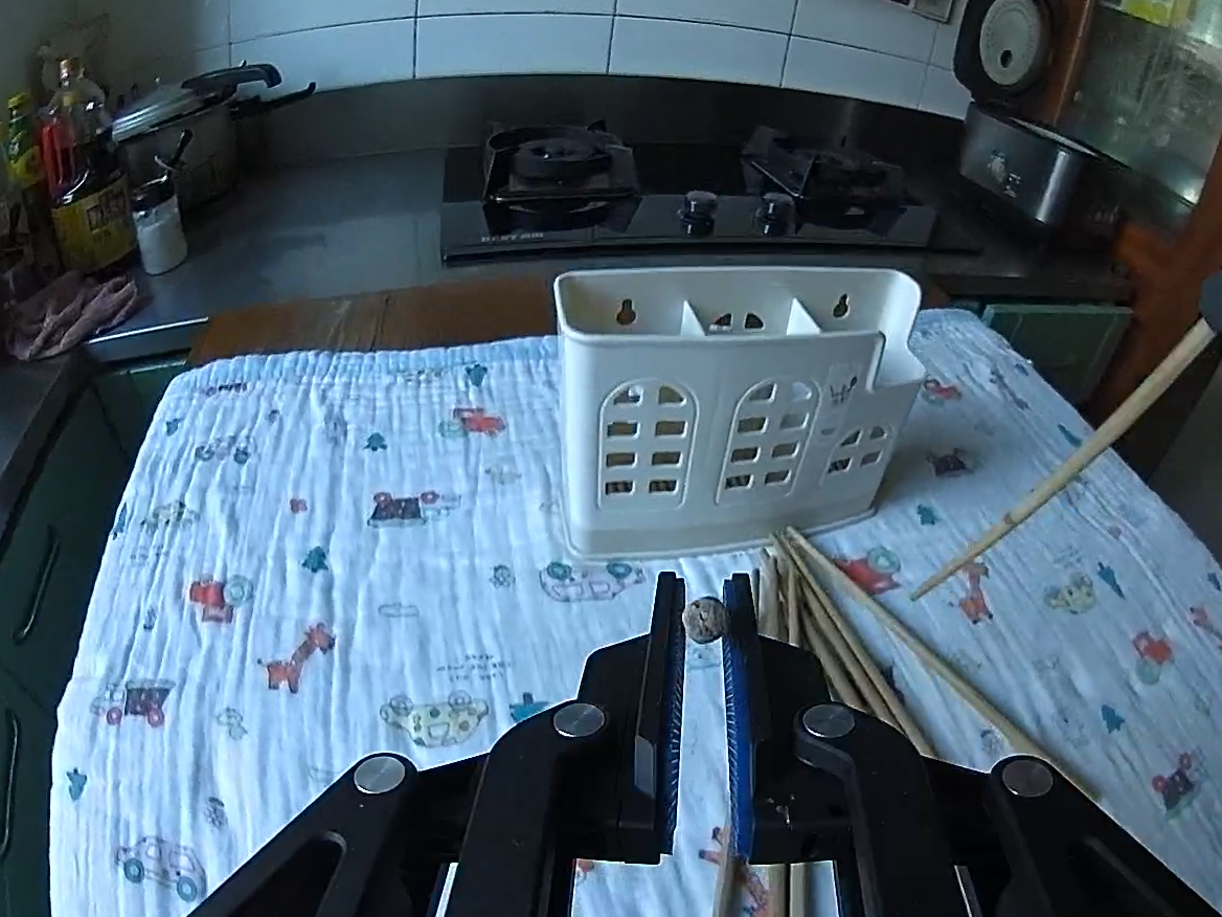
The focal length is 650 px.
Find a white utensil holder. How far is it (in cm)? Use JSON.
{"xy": [736, 409], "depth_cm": 29.9}
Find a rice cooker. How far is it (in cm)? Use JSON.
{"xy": [1023, 153], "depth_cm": 91.0}
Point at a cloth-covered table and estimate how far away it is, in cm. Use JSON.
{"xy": [333, 551], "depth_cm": 31.8}
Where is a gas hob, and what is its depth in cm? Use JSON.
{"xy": [688, 200], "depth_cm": 76.3}
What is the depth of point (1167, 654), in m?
0.327
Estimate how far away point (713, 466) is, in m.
0.320
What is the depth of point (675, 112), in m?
1.029
